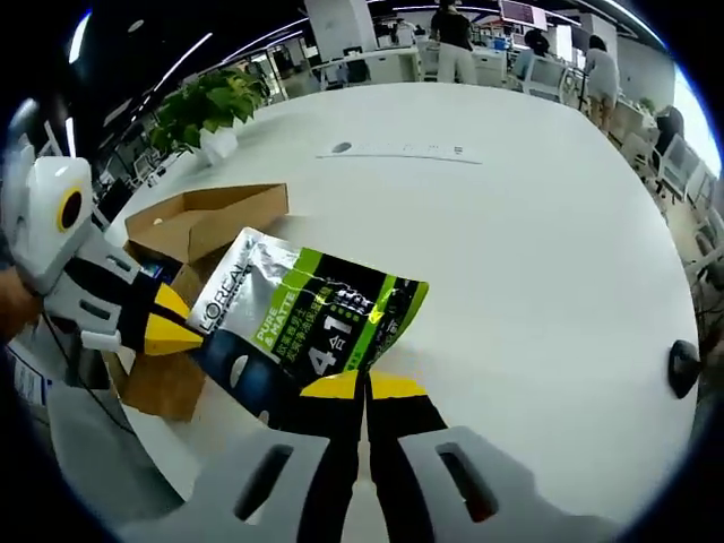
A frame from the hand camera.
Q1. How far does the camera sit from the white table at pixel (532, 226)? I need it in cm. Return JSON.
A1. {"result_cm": 22.1}

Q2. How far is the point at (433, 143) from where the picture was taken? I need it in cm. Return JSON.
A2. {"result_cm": 35.6}

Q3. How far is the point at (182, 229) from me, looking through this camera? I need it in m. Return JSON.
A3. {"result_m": 0.275}

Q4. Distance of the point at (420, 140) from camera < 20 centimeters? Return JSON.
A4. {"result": false}

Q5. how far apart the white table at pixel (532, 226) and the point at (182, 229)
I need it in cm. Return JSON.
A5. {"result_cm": 46.3}

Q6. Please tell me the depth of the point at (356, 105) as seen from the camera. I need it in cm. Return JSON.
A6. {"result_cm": 56.5}

